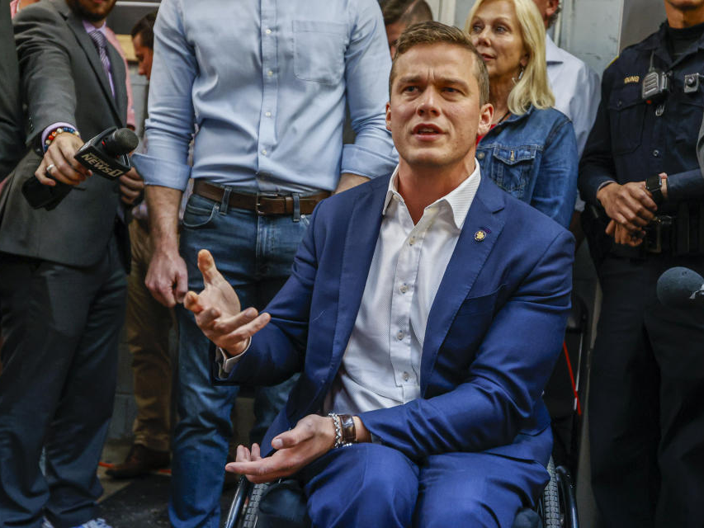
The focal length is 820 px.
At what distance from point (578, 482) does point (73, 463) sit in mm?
1811

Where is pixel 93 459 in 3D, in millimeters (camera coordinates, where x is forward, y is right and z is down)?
(2814, -893, 675)

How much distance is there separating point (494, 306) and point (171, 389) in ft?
7.72

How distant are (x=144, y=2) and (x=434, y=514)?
3.35 metres

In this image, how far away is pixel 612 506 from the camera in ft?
8.49

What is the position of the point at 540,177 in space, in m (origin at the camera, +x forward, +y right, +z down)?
(2.58, 0.59, -0.27)

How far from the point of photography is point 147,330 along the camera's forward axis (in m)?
3.70

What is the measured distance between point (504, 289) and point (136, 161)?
135 cm

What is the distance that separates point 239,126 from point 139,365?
5.32 feet

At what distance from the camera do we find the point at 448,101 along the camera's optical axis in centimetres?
195

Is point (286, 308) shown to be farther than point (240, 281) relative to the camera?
No

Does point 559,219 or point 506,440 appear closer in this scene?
point 506,440

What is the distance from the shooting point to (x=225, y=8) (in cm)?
249

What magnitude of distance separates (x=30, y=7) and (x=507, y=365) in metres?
2.01

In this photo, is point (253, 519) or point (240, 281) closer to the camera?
point (253, 519)

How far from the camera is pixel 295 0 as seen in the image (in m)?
2.50

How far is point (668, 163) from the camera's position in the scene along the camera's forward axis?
254cm

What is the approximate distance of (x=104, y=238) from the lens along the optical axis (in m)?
2.73

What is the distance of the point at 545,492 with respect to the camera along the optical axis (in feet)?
5.85

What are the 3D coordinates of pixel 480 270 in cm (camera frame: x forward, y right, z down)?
(178, 28, 1)

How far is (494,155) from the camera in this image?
2.60m
